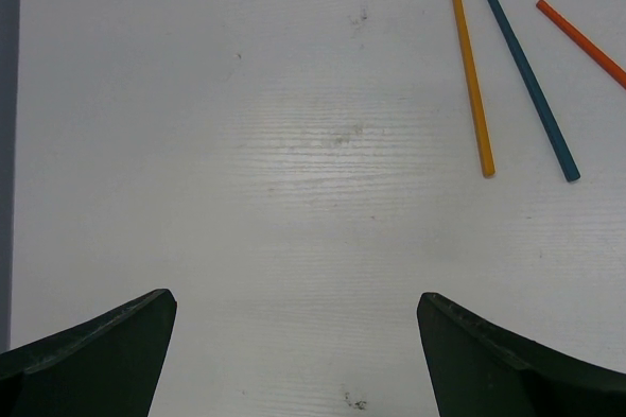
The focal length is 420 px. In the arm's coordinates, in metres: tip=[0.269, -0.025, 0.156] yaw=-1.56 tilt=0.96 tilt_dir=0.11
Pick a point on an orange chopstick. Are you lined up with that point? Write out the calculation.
Orange chopstick: pixel (596, 54)
Going straight down, the gripper lands at: (333, 292)
Offset right in the image ≈ 0.173 m
Offset up in the image ≈ 0.153 m
Image right, in the arm's axes = (cos(yaw), sin(yaw)) = (cos(-1.56), sin(-1.56)) = (0.011, -1.000)
Image up, in the arm's axes = (-sin(yaw), cos(yaw)) = (1.000, 0.011)
Move = offset right · image right + offset up · image up = 0.173 · (0.011, -1.000) + 0.153 · (1.000, 0.011) = (0.155, -0.171) m
Goal = tip + move = (0.269, -0.025) + (0.155, -0.171) = (0.424, -0.196) m
Distance to move = √(0.155² + (-0.171)²) = 0.231 m
Lined up (within 0.02 m)? 0.231 ≥ 0.02, so no
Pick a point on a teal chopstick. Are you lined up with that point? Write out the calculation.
Teal chopstick: pixel (559, 144)
Going straight down, the gripper lands at: (333, 292)
Offset right in the image ≈ 0.149 m
Offset up in the image ≈ 0.095 m
Image right, in the arm's axes = (cos(yaw), sin(yaw)) = (cos(-1.56), sin(-1.56)) = (0.011, -1.000)
Image up, in the arm's axes = (-sin(yaw), cos(yaw)) = (1.000, 0.011)
Move = offset right · image right + offset up · image up = 0.149 · (0.011, -1.000) + 0.095 · (1.000, 0.011) = (0.097, -0.148) m
Goal = tip + move = (0.269, -0.025) + (0.097, -0.148) = (0.366, -0.173) m
Distance to move = √(0.097² + (-0.148)²) = 0.177 m
Lined up (within 0.02 m)? 0.177 ≥ 0.02, so no
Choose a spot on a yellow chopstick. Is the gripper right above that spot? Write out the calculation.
Yellow chopstick: pixel (467, 52)
Going straight down, the gripper lands at: (333, 292)
Offset right in the image ≈ 0.093 m
Offset up in the image ≈ 0.161 m
Image right, in the arm's axes = (cos(yaw), sin(yaw)) = (cos(-1.56), sin(-1.56)) = (0.011, -1.000)
Image up, in the arm's axes = (-sin(yaw), cos(yaw)) = (1.000, 0.011)
Move = offset right · image right + offset up · image up = 0.093 · (0.011, -1.000) + 0.161 · (1.000, 0.011) = (0.162, -0.091) m
Goal = tip + move = (0.269, -0.025) + (0.162, -0.091) = (0.431, -0.116) m
Distance to move = √(0.162² + (-0.091)²) = 0.186 m
Lined up (within 0.02 m)? 0.186 ≥ 0.02, so no
